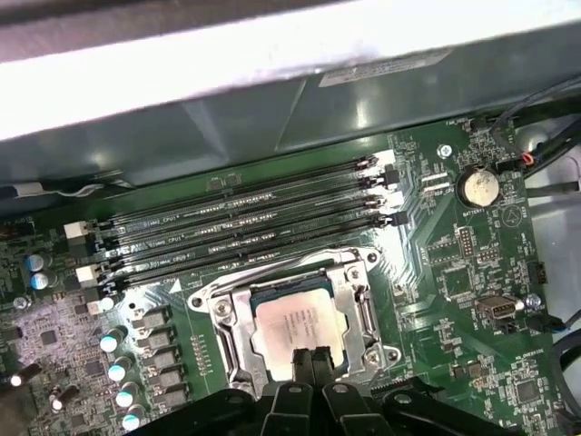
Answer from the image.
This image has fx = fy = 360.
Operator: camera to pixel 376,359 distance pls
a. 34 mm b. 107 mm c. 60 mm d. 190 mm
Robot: d.
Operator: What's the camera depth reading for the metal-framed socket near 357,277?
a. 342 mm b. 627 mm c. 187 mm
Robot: c.
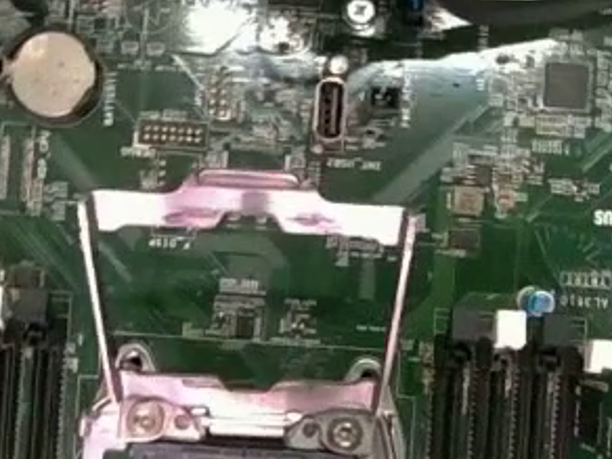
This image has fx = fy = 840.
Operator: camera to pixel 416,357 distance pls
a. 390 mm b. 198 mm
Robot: b.
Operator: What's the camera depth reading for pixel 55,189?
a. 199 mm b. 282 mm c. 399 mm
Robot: a.
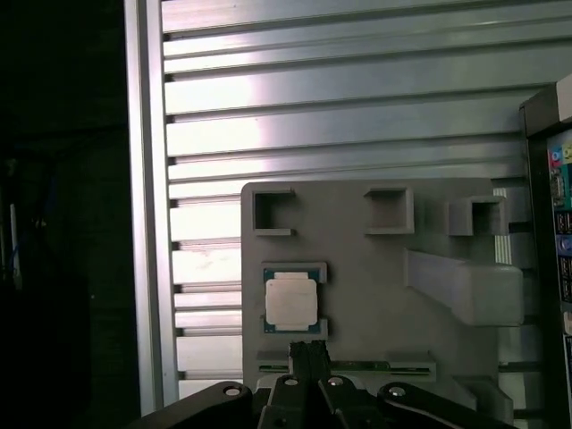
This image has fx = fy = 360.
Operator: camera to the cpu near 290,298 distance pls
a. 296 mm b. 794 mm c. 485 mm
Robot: a.
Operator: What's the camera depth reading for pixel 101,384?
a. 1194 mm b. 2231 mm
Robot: a.
